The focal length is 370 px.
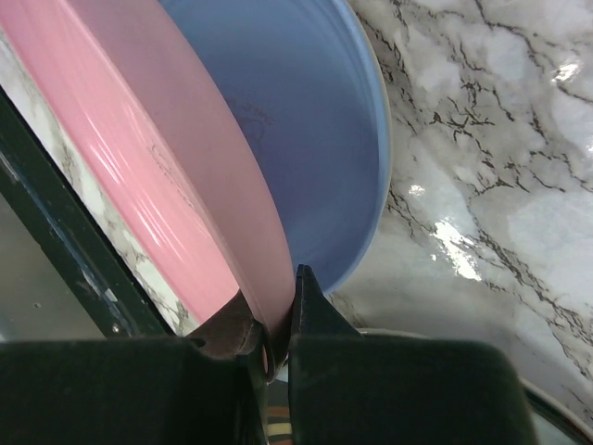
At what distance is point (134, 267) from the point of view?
349 millimetres

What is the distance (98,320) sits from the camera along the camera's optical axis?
433mm

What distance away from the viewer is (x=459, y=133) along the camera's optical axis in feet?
0.545

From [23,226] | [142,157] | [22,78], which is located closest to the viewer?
[142,157]

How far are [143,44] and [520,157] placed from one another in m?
0.155

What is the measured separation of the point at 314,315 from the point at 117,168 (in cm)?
16.5

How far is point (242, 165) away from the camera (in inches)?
3.23

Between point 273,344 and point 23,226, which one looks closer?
point 273,344

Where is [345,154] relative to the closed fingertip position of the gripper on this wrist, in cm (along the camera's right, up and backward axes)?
(2.8, 5.3, -2.4)

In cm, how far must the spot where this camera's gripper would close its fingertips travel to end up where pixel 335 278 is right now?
3.4

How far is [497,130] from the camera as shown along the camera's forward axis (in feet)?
0.520

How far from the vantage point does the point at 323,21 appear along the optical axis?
0.506ft

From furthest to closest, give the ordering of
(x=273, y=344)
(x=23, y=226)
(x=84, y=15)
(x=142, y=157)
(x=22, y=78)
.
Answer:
(x=23, y=226), (x=22, y=78), (x=142, y=157), (x=273, y=344), (x=84, y=15)

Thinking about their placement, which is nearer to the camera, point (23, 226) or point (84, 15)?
point (84, 15)

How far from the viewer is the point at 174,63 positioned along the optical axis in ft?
0.241

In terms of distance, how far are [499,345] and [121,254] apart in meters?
0.322

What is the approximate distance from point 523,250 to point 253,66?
0.160 metres

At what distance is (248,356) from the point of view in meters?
0.060

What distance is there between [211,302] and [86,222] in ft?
0.783

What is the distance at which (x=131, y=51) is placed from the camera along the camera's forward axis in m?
0.067

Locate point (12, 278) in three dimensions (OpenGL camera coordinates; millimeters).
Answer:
(-410, -77, -514)

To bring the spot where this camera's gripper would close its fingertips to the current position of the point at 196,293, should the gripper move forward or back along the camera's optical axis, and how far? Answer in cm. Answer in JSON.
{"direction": "forward", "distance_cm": 5.5}

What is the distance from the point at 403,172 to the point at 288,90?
7.1 cm

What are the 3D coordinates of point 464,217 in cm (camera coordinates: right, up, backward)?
(8.3, 0.3, -18.1)

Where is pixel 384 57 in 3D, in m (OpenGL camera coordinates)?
(0.040, 0.078, -0.169)

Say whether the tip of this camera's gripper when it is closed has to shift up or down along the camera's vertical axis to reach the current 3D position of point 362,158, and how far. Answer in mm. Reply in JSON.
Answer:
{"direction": "up", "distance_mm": 50}
